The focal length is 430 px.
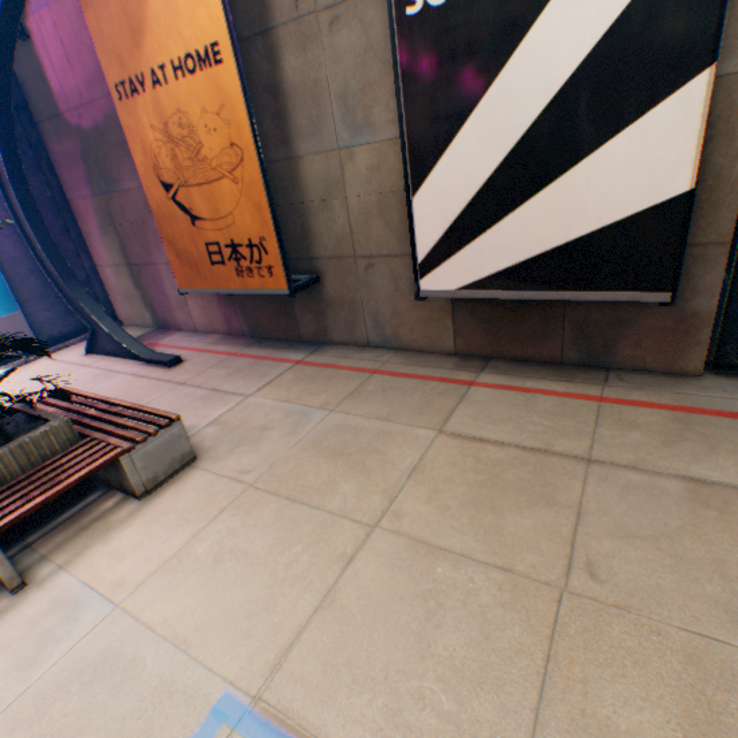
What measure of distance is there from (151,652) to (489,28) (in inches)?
226

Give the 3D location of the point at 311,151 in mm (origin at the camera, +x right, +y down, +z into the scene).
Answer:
(-841, -3139, 6282)

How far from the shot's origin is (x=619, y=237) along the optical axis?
13.5ft

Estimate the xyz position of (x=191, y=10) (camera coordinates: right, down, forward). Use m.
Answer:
(-2.16, -4.35, 5.30)

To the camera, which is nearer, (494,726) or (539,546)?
(494,726)

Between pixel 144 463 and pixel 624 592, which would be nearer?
pixel 624 592

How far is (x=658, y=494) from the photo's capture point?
141 inches

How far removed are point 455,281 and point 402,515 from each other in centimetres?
280

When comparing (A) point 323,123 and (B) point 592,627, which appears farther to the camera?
(A) point 323,123

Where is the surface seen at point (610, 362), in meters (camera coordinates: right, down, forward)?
(3.07, -0.08, 5.49)

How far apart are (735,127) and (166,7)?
256 inches

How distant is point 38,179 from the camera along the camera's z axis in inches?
366

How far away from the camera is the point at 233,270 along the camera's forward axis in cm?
693

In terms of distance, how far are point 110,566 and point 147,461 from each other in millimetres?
1076

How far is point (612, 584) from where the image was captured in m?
2.92

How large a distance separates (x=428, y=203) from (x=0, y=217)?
9.15 meters

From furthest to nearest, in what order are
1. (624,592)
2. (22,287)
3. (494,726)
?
(22,287) → (624,592) → (494,726)

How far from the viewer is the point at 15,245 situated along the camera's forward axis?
9034mm

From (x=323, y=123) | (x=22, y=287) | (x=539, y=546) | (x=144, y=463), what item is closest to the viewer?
(x=539, y=546)

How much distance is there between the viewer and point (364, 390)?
595cm

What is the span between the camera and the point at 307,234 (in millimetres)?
6958

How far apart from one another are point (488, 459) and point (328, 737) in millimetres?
2653

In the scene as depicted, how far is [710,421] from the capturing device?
14.1 feet
